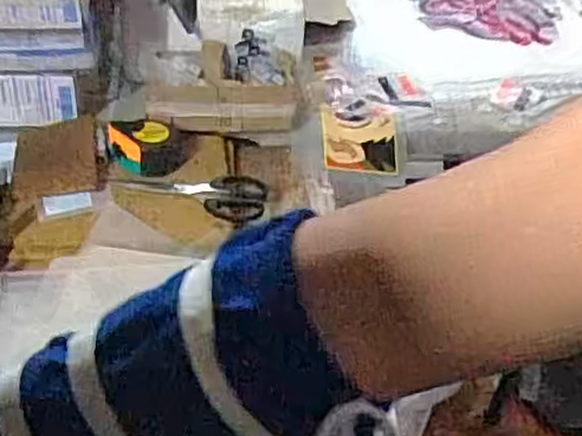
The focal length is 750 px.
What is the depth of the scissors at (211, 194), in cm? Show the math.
Edges: (121, 189), (269, 189)
Physical span across the line of sight: about 16.2 cm
Apparent span = 269 - 121 = 148 px
Distance = focal length * physical span / apparent span = 750 * 16.2 / 148 = 82.1 cm
